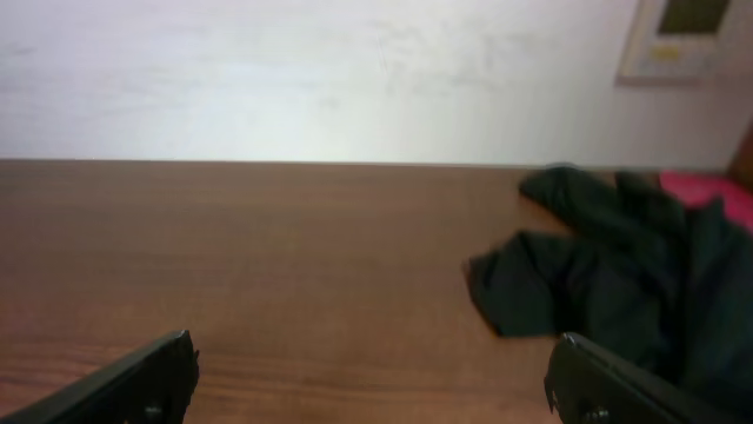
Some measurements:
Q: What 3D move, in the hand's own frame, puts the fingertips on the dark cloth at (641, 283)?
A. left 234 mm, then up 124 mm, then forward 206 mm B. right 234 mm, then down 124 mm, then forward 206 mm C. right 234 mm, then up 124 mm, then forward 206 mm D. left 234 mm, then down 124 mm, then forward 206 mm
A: B
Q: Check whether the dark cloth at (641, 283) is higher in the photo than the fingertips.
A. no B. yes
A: B
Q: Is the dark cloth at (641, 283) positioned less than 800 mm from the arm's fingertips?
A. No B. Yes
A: B
